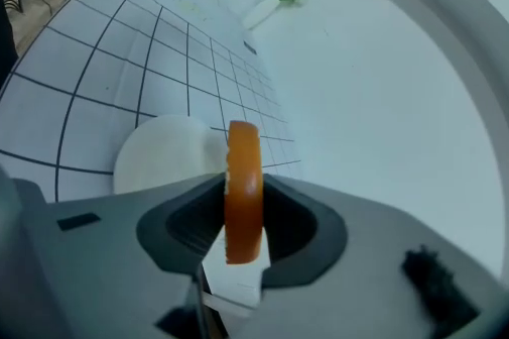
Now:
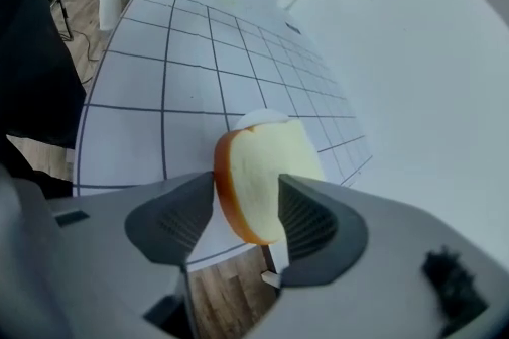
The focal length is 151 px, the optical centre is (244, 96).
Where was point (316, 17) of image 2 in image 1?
[275, 42]
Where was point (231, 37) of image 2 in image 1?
[175, 41]
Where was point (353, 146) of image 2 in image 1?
[285, 169]
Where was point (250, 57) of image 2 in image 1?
[188, 63]
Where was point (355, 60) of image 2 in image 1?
[301, 87]
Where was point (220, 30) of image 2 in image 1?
[166, 32]
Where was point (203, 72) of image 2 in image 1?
[129, 66]
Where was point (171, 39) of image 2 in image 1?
[110, 29]
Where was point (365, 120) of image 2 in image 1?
[303, 145]
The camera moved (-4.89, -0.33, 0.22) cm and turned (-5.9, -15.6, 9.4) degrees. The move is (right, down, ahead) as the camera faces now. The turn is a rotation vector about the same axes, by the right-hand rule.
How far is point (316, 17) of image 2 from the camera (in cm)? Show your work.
Match in image 1: (275, 42)
Lens distortion: too large to triangulate
Depth ≈ 57.6 cm
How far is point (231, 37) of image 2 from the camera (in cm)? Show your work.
Match in image 1: (175, 41)
Lens distortion: too large to triangulate
Depth ≈ 27.5 cm
